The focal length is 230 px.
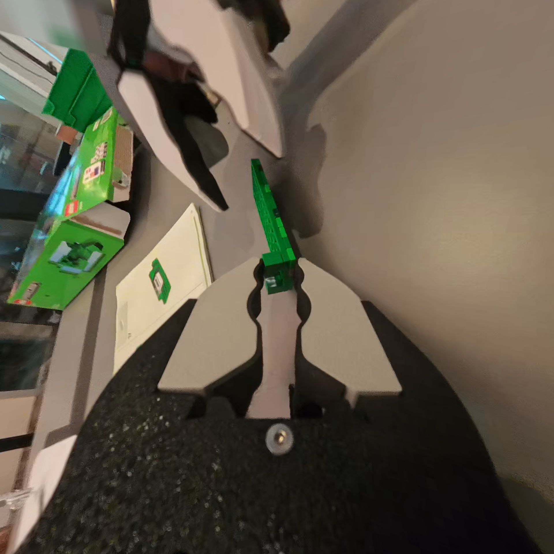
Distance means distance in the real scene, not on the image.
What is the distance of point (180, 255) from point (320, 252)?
0.532 feet

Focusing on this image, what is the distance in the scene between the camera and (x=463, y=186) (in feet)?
0.362

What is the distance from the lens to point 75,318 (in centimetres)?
41.1

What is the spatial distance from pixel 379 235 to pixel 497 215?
0.157 ft

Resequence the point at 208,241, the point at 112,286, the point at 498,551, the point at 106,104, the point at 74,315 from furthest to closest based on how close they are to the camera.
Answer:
1. the point at 74,315
2. the point at 106,104
3. the point at 112,286
4. the point at 208,241
5. the point at 498,551

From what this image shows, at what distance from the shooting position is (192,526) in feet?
0.127

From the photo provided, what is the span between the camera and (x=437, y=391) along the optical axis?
0.206 ft

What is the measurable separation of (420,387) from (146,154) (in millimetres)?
506

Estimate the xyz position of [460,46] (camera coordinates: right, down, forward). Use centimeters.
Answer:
(10.1, -12.8, 12.8)

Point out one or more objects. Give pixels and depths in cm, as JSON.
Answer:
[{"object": "plate", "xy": [270, 215], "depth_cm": 13.9}]

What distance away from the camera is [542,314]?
0.278 feet

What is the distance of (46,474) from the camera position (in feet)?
0.960

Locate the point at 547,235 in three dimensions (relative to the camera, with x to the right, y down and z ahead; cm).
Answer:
(10.4, -1.6, 8.9)

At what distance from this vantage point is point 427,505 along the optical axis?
0.041m

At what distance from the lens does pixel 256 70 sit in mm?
100

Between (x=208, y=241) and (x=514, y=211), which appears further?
(x=208, y=241)

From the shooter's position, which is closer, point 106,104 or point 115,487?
point 115,487

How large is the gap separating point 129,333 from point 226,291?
0.759 feet
